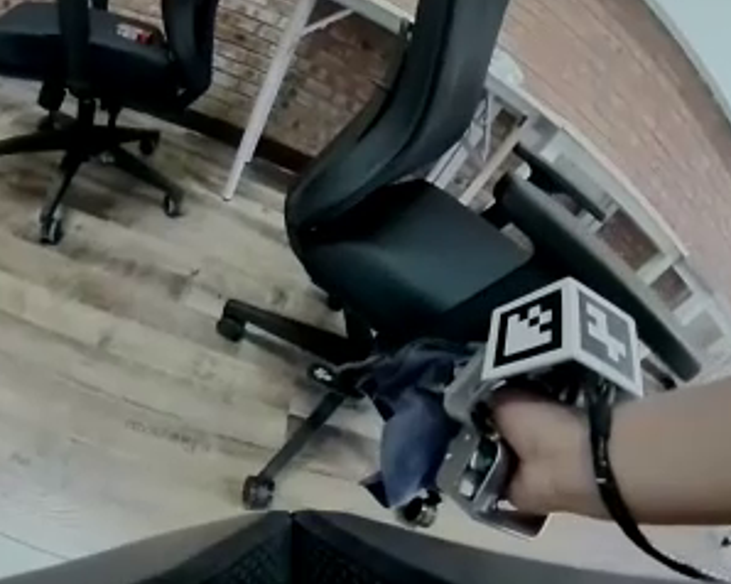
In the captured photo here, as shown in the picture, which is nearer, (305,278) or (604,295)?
(604,295)

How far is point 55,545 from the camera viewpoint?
35.1cm

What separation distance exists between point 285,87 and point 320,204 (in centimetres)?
122.2

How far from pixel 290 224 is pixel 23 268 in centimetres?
67.2

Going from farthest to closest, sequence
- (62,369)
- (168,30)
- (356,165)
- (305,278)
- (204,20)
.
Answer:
(305,278) > (204,20) > (168,30) > (62,369) > (356,165)

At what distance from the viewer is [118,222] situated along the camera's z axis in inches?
34.24

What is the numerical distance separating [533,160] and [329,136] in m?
1.012

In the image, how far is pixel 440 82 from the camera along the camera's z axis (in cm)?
35.9

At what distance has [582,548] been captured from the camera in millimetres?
1027

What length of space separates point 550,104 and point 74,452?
6.449 ft

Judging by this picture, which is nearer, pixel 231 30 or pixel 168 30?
pixel 168 30

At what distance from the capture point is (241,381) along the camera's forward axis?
0.757 meters

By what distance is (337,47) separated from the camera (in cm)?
131.3

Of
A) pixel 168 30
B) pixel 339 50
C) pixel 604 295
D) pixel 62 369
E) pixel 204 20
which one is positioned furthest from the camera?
pixel 339 50

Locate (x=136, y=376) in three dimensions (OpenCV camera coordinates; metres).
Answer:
(-0.449, 0.164, 0.622)

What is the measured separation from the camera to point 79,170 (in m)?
0.915

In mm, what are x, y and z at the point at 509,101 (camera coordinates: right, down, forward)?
(429, -550, 1037)

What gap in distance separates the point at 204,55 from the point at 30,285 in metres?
0.662

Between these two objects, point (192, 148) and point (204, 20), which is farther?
point (192, 148)

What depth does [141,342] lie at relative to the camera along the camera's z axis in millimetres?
677

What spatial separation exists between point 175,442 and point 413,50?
2.297ft

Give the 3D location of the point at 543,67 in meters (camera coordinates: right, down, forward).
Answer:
(0.748, -0.910, 1.399)

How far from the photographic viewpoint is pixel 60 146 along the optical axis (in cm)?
77.2
